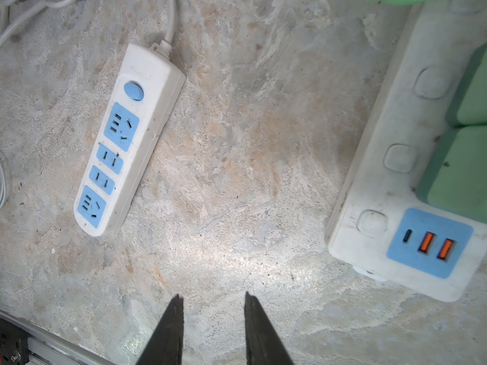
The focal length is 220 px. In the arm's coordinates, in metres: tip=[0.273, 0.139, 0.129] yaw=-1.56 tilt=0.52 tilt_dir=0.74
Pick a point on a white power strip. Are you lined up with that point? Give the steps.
White power strip: at (404, 241)
Where the gripper would land: (262, 228)
Gap right in the image ≈ 0.098 m
Gap up in the image ≈ 0.010 m (measured parallel to the ground, though from here the point appears below the landing spot)
Image right, in the arm's axes = (cos(yaw), sin(yaw)) = (cos(-1.56), sin(-1.56)) = (0.011, -1.000)
Image up, in the arm's axes = (-sin(yaw), cos(yaw)) = (1.000, 0.011)
Move = gap right × image right + gap up × image up = 0.098 × (0.011, -1.000) + 0.010 × (1.000, 0.011) = (0.011, -0.098) m
New position = tip + move = (0.273, 0.139) + (0.011, -0.098) = (0.284, 0.041) m
Distance to move = √(0.011² + (-0.098)²) = 0.099 m
Lined up (within 0.02 m)? 0.099 ≥ 0.02, so no
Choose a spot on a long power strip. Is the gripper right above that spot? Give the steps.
Long power strip: at (150, 80)
Where the gripper would land: (262, 228)
Gap right in the image ≈ -0.098 m
Gap up in the image ≈ 0.127 m
Image right, in the arm's axes = (cos(yaw), sin(yaw)) = (cos(-1.56), sin(-1.56)) = (0.011, -1.000)
Image up, in the arm's axes = (-sin(yaw), cos(yaw)) = (1.000, 0.011)
Move = gap right × image right + gap up × image up = -0.098 × (0.011, -1.000) + 0.127 × (1.000, 0.011) = (0.126, 0.099) m
New position = tip + move = (0.273, 0.139) + (0.126, 0.099) = (0.399, 0.238) m
Distance to move = √(0.126² + 0.099²) = 0.160 m
Lined up (within 0.02 m)? 0.160 ≥ 0.02, so no
